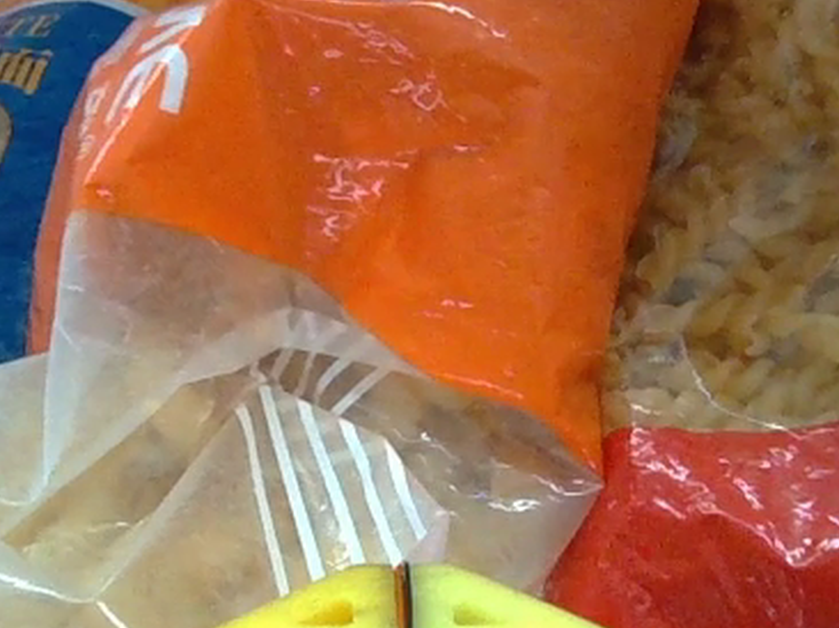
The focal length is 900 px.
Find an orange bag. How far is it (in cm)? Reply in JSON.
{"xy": [422, 134], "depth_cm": 13.6}
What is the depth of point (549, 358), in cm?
13.1
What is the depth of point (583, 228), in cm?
13.6
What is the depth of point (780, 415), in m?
0.126
